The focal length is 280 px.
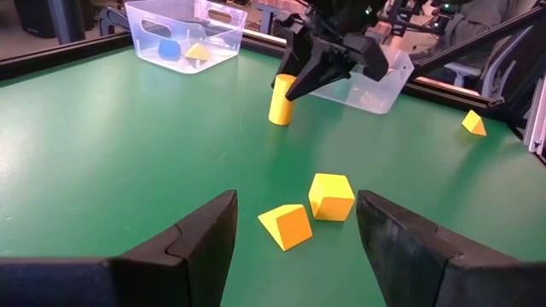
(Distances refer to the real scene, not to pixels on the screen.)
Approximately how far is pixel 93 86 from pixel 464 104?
0.648 m

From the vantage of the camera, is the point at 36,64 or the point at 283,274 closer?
the point at 283,274

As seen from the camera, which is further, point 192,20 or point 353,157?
point 192,20

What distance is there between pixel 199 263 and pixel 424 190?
12.37 inches

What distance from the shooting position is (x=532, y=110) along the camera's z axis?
473 millimetres

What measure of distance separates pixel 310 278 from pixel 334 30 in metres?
0.254

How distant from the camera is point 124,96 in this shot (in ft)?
1.212

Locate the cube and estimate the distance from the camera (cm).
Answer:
(331,196), 23.4 cm

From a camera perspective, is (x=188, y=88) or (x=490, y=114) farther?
(x=490, y=114)

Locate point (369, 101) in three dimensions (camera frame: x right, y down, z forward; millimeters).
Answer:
(156, -90, 454)

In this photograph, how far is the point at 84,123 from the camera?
308 mm

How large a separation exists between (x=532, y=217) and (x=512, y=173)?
0.092m

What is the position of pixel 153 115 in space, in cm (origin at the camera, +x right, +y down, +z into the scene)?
(-15.3, -5.1, 34.4)

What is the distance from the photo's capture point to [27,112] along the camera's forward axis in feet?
1.007

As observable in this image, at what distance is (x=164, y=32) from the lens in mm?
432

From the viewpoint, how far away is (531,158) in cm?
43.0

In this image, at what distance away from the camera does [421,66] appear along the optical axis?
0.547m

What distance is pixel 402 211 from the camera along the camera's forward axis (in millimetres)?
85
